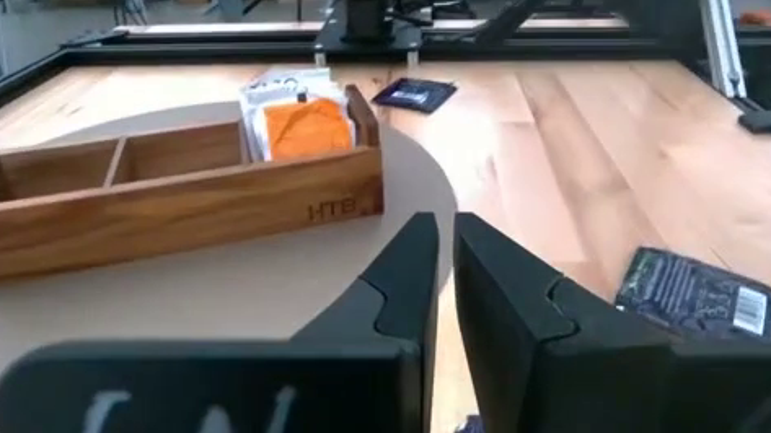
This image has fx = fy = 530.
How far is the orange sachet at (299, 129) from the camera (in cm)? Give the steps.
Physical span ≈ 5.2 cm
Endpoints: (268, 133), (347, 123)
Span in pixels = √((347 − 268)² + (133 − 123)²) = 80 px
Distance from the camera = focal length × physical span / span in pixels = 530 × 5.2 / 80 = 34.5 cm
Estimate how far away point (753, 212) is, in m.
0.34
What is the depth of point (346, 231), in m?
0.33
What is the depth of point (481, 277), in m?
0.08
